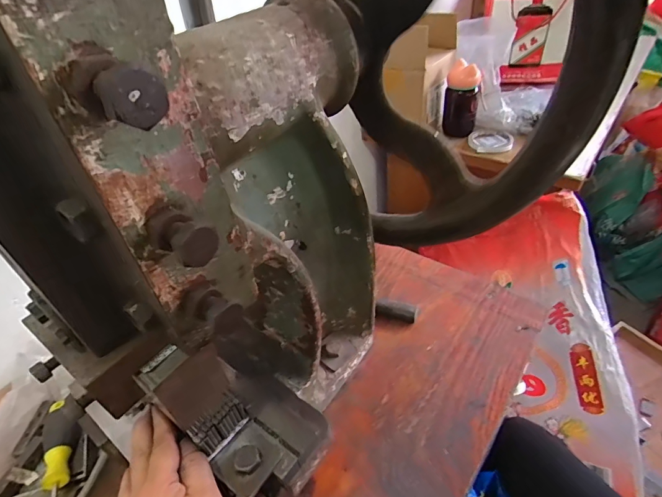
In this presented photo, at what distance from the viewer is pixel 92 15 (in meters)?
0.115

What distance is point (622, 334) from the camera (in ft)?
3.423

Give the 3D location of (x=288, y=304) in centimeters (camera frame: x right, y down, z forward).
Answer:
(-3.8, 4.9, 33.7)

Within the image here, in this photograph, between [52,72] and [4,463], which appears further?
[4,463]

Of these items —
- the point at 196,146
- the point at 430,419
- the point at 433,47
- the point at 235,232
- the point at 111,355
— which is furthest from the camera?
the point at 433,47

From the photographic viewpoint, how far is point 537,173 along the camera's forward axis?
0.282 m

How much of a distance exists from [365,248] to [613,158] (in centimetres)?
145.9

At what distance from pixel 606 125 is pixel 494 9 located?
1.336ft

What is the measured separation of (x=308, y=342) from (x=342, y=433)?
0.376 feet

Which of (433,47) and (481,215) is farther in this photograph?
(433,47)

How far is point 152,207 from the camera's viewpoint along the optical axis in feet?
0.501

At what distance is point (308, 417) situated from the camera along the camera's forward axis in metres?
0.332

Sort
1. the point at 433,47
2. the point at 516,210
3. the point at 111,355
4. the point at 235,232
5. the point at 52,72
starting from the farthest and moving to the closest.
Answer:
the point at 433,47
the point at 516,210
the point at 111,355
the point at 235,232
the point at 52,72

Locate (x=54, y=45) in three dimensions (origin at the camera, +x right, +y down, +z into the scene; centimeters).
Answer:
(-7.9, -5.8, 11.1)

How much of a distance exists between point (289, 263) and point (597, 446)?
0.829m

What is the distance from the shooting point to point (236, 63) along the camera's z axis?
0.736ft

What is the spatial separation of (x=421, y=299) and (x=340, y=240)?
0.591ft

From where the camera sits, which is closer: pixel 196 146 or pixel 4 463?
pixel 196 146

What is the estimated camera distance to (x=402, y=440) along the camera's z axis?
389 millimetres

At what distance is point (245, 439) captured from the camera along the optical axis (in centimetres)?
30.2

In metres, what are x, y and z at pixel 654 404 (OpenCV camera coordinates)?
(0.758, 0.364, 0.902)

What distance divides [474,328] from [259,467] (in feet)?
0.991

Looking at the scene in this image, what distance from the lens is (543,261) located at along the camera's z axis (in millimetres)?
747
